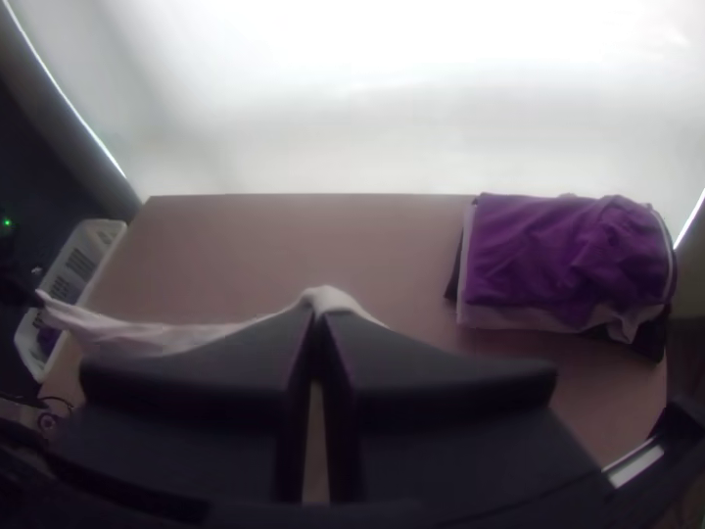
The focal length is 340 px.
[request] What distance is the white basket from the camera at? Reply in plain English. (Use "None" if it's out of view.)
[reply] From the look of it, the white basket is 86.0 cm from the camera.
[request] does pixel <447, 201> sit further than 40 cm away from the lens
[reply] Yes
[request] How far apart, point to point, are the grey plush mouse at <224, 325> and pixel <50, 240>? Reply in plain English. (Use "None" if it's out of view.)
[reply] None
